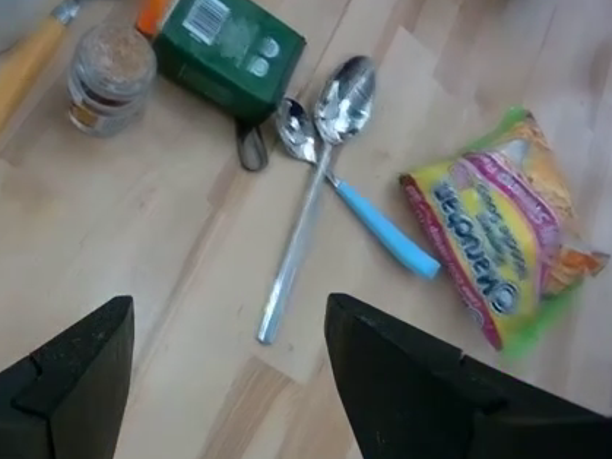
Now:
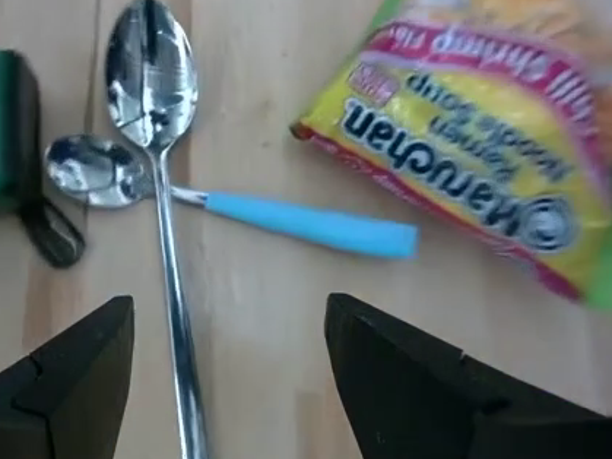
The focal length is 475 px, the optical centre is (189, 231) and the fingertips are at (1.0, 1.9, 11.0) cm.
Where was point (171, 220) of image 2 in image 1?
[318, 183]
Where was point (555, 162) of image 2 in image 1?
[524, 269]
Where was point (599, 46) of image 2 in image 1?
[571, 224]
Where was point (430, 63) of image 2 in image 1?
[492, 183]
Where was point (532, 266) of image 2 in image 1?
[482, 319]
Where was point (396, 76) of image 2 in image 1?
[473, 180]
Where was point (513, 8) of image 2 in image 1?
[543, 182]
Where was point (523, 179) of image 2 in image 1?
[506, 268]
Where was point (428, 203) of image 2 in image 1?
[451, 256]
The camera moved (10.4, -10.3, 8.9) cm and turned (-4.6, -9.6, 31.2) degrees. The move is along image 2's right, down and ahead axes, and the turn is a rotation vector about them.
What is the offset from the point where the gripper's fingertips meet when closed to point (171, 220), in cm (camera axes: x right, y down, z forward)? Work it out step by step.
Same point in image 1: (318, 183)
Lens distortion: small
With the camera's turn undone = (318, 183) rotated by (4.6, 9.6, -31.2) degrees = (349, 55)
Shift in x = 349 - 171 = 178 px
Pixels from centre = 349 - 189 = 160 px
Depth = (focal length · move right - pixels from centre · move ahead) / shift = (475 · 10.4 - 160 · 8.9) / 178 = (4940 - 1424) / 178 = 3516 / 178 = 19.8 cm
Right of the camera = (x - centre x) · depth / focal length = (171 - 189) · 19.8 / 475 = -0.8 cm
Down from the camera = (y - centre y) · depth / focal length = (220 - 231) · 19.8 / 475 = -0.5 cm
From the fingertips = (right, down, depth) - fingertips = (-0.8, -0.5, 19.8) - (1.0, 1.9, 11.0) = (-1.8, -2.4, 8.8) cm
If I closed now, would that point be between the fingertips? no
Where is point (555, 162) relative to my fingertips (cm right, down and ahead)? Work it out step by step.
Same point in image 1: (524, 269)
Lens distortion: small
With the camera's turn undone = (524, 269) rotated by (4.6, 9.6, -31.2) degrees = (616, 4)
Shift in y = 4 - 162 = -158 px
Pixels from centre = 4 - 231 = -227 px
Depth = (focal length · move down - pixels from centre · move ahead) / shift = (475 · (-10.3) - (-227) · 8.9) / (-158) = (-4892.5 - (-2020.3)) / (-158) = -2872.2 / (-158) = 18.2 cm
Right of the camera ≈ 14.2 cm
Down from the camera ≈ -2.7 cm
From the fingertips = (right, down, depth) - fingertips = (14.2, -2.7, 18.2) - (1.0, 1.9, 11.0) = (13.2, -4.6, 7.2) cm
If I closed now, would that point be between the fingertips? no
